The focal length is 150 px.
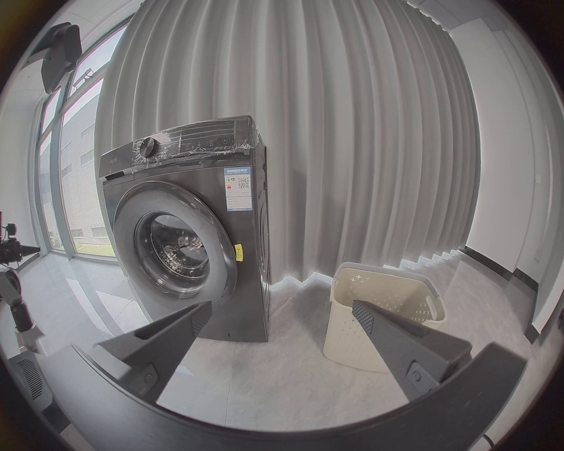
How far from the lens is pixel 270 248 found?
87.4 centimetres

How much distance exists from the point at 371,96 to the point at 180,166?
1.017 m

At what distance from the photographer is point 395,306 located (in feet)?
1.709

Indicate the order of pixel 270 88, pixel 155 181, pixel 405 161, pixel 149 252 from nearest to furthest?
pixel 155 181
pixel 149 252
pixel 270 88
pixel 405 161

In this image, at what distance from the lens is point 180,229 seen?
46.0 cm

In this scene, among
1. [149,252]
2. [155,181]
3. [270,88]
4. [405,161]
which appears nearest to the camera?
[155,181]

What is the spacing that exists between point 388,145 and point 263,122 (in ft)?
2.456

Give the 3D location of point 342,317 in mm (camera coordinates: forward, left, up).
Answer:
(388, -179, -271)

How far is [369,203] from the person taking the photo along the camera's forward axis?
845mm

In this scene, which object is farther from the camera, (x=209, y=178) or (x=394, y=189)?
(x=394, y=189)

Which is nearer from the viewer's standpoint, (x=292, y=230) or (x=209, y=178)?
(x=209, y=178)

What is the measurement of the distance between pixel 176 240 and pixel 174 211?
0.175 metres

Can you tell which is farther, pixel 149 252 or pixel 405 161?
pixel 405 161

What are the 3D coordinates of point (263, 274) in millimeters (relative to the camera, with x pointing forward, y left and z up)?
(488, 62, -162)

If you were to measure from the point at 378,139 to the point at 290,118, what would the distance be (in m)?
0.513

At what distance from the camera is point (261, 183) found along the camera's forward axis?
495 millimetres

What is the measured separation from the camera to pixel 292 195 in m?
0.853

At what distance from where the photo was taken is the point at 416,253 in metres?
1.017

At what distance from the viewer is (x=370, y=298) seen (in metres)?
0.571

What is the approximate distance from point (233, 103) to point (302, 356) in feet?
4.060

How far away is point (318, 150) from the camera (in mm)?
770

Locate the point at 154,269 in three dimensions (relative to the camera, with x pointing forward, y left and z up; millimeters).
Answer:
(458, 482, -166)

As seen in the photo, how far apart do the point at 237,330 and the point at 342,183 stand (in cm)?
89.0
